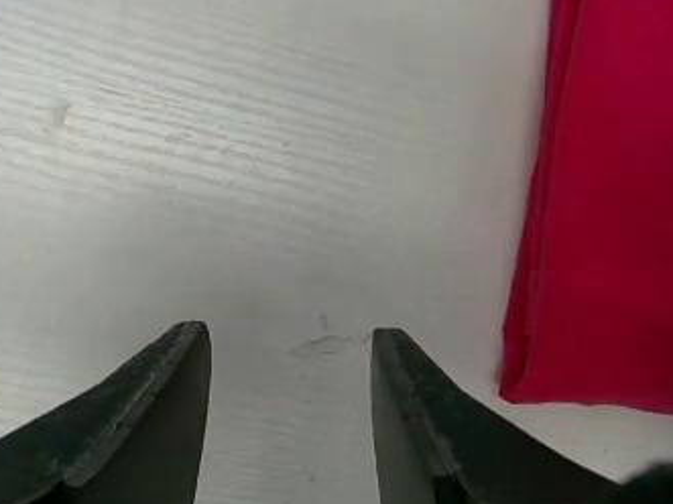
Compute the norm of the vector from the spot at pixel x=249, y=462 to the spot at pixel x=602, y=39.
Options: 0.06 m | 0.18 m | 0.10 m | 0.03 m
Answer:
0.18 m
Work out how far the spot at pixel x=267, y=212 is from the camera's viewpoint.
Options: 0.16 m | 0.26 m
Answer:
0.26 m
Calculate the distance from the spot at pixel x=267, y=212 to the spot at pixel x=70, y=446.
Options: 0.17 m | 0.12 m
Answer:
0.17 m
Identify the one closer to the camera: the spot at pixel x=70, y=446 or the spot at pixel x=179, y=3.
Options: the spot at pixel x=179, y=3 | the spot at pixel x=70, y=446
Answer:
the spot at pixel x=70, y=446
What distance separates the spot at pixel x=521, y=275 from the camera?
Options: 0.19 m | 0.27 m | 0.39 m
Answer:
0.27 m
